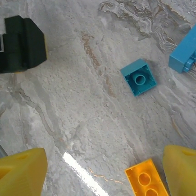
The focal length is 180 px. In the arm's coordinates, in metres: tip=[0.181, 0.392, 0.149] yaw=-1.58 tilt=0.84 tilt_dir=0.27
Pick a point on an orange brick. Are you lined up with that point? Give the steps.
Orange brick: at (145, 182)
Where the gripper would land if lowered straight down: (137, 153)
Offset right in the image: about 0.007 m
Offset up in the image: about -0.029 m
Image right, in the arm's axes = (cos(yaw), sin(yaw)) = (cos(-1.58), sin(-1.58)) = (-0.009, -1.000)
Image up, in the arm's axes = (-sin(yaw), cos(yaw)) = (1.000, -0.009)
Move = offset right * image right + offset up * image up = 0.007 * (-0.009, -1.000) + (-0.029) * (1.000, -0.009) = (-0.029, -0.007) m
Goal = tip + move = (0.181, 0.392) + (-0.029, -0.007) = (0.152, 0.385) m
Distance to move = sqrt((-0.029)^2 + (-0.007)^2) = 0.030 m
Lined up (within 0.02 m)? 0.030 >= 0.02, so no
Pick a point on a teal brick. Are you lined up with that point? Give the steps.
Teal brick: at (139, 76)
Where the gripper would land if lowered straight down: (137, 153)
Offset right in the image: about 0.013 m
Offset up in the image: about 0.091 m
Image right, in the arm's axes = (cos(yaw), sin(yaw)) = (cos(-1.58), sin(-1.58)) = (-0.009, -1.000)
Image up, in the arm's axes = (-sin(yaw), cos(yaw)) = (1.000, -0.009)
Move = offset right * image right + offset up * image up = 0.013 * (-0.009, -1.000) + 0.091 * (1.000, -0.009) = (0.091, -0.014) m
Goal = tip + move = (0.181, 0.392) + (0.091, -0.014) = (0.272, 0.378) m
Distance to move = sqrt(0.091^2 + (-0.014)^2) = 0.092 m
Lined up (within 0.02 m)? 0.092 >= 0.02, so no
